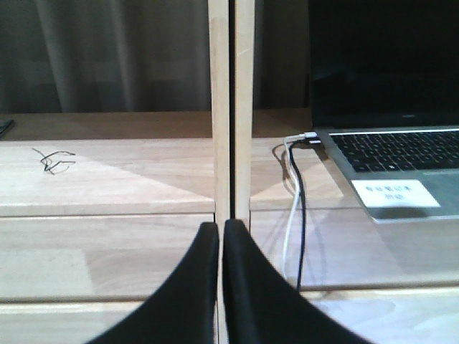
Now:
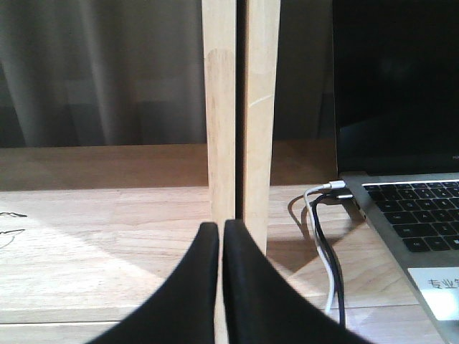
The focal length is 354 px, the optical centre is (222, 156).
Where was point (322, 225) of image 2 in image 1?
[296, 160]
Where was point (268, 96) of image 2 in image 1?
[249, 49]
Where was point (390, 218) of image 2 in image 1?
[346, 153]
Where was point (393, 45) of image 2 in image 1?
[354, 27]
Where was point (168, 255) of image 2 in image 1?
[182, 176]
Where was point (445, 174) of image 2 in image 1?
[394, 128]
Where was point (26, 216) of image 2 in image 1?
[75, 154]
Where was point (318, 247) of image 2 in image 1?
[292, 173]
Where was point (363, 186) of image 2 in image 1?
[329, 135]
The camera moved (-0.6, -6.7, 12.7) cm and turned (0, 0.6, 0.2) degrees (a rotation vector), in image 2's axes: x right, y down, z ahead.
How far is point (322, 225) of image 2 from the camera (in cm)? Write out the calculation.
In image 1: (296, 160)
Lens distortion: small
Without the rotation = (296, 160) rotated by (0, -0.6, -0.2) degrees = (292, 160)
Shift in y = 160 − 225 = -65 px
Pixels from centre = 160 − 156 = 4 px
Depth = (focal length × move down − pixels from centre × move ahead) / shift = (354 × (-6.7) − 4 × 12.7) / (-65) = (-2371.8 − 50.8) / (-65) = -2422.6 / (-65) = 37.3 cm
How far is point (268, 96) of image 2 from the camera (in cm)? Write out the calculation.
In image 1: (249, 49)
Lens distortion: small
Without the rotation = (249, 49) rotated by (0, -0.6, -0.2) degrees = (245, 49)
Shift in y = 49 − 96 = -47 px
Pixels from centre = 49 − 156 = -107 px
Depth = (focal length × move down − pixels from centre × move ahead) / shift = (354 × (-6.7) − (-107) × 12.7) / (-47) = (-2371.8 − (-1358.9)) / (-47) = -1012.9 / (-47) = 21.6 cm
